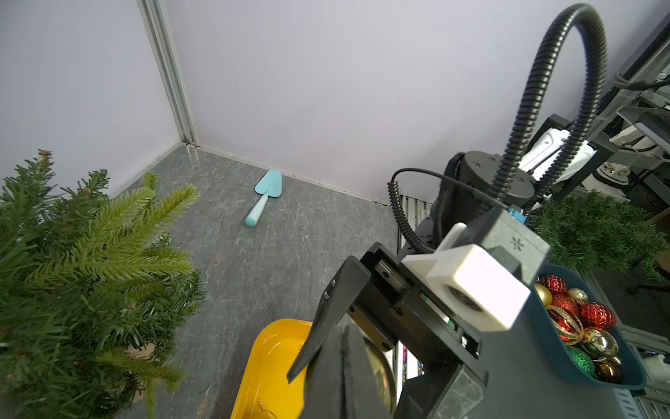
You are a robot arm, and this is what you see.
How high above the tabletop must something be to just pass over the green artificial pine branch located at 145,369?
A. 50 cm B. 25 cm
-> B
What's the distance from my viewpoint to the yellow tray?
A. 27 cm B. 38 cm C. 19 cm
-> B
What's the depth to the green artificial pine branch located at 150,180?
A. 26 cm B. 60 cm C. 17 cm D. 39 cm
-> A
